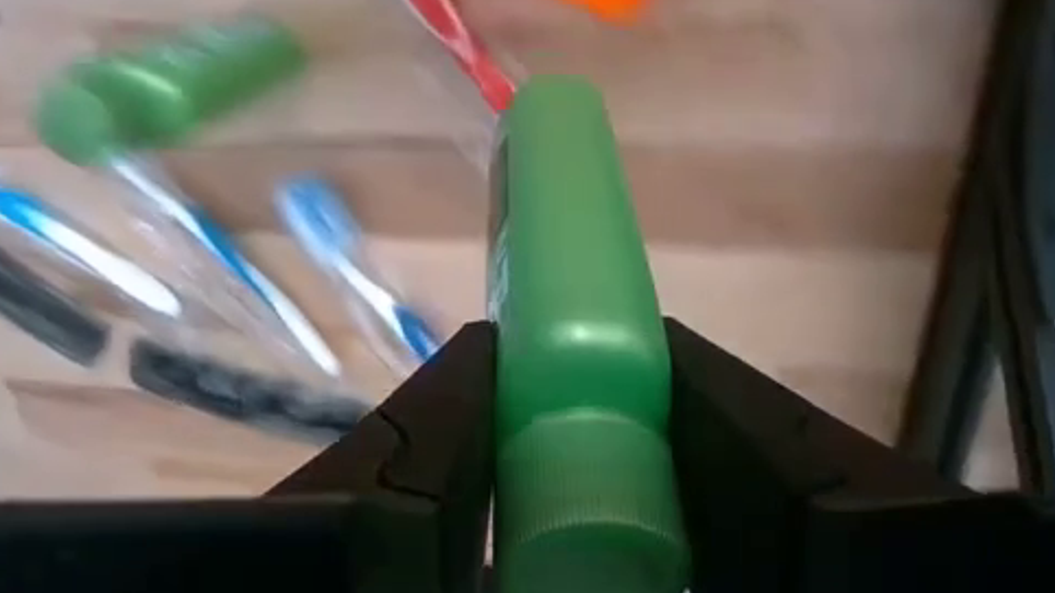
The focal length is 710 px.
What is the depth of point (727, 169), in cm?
25.6
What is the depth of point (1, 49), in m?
0.28
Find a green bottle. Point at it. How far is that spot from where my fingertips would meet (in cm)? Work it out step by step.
Where the fingertips would meet: pixel (579, 346), depth ≈ 10.9 cm
Green bottle: pixel (592, 541), depth ≈ 7.5 cm
Forward = object depth - fingertip depth = 7.5 - 10.9 = -3.4 cm
Right of the fingertips ≈ -0.2 cm
Down from the fingertips ≈ 1.5 cm
Straight-line distance = √(forward² + right² + down²) = √((-3.4)² + (-0.2)² + 1.5²) = 3.7 cm
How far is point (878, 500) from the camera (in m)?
0.06
